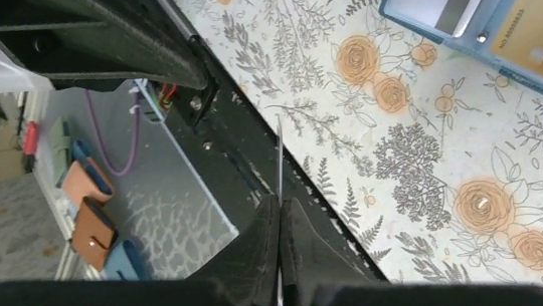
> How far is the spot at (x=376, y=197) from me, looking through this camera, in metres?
The depth is 0.362 metres.
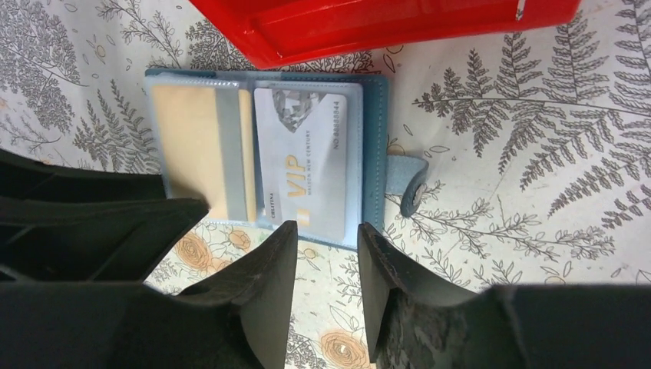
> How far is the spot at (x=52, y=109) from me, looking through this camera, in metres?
The depth is 0.272 metres.
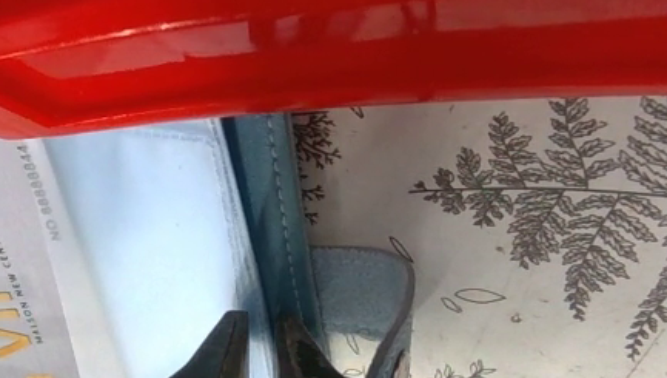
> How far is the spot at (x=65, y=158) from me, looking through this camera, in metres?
The depth is 0.142 metres.
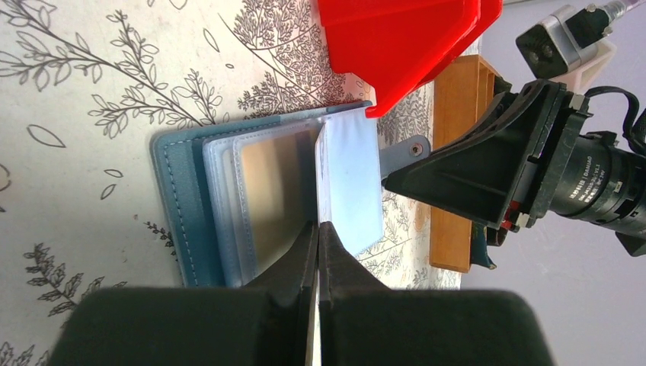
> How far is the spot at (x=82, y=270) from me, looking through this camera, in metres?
The depth is 0.088 metres.
